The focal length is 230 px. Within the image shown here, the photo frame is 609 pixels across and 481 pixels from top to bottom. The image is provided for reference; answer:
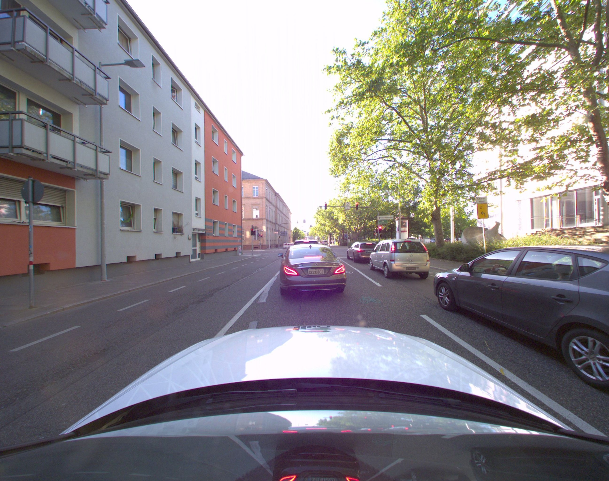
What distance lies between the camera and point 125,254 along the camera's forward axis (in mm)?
10387

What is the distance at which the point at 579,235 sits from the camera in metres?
14.2

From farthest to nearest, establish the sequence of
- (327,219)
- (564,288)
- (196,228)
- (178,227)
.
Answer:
(327,219) > (196,228) > (178,227) > (564,288)

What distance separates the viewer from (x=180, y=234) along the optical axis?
14.6m

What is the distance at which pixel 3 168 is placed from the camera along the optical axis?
20.8ft

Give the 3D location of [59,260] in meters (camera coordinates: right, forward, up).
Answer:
(-8.41, 7.68, -0.70)

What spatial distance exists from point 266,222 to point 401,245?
124 feet

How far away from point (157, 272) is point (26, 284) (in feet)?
15.5

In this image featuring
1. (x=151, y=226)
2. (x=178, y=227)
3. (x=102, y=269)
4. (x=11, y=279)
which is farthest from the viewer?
(x=178, y=227)

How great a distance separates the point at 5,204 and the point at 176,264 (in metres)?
8.36

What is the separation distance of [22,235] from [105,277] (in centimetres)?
288

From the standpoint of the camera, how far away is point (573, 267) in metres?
2.69

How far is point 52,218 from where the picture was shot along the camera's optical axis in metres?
8.00

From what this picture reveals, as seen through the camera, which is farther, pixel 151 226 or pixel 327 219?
pixel 327 219

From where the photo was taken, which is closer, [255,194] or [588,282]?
[588,282]

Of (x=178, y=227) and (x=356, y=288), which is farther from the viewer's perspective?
(x=178, y=227)

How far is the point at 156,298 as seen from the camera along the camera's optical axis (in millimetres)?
6666

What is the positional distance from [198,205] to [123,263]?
8.00 m

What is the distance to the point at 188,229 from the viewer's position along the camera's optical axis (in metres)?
15.8

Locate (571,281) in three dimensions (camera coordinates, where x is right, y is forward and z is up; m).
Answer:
(3.07, 2.66, -0.48)

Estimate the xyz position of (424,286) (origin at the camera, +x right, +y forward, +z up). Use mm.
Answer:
(3820, 7533, -1540)

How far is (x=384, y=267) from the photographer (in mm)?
9720

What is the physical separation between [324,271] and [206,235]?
603 inches
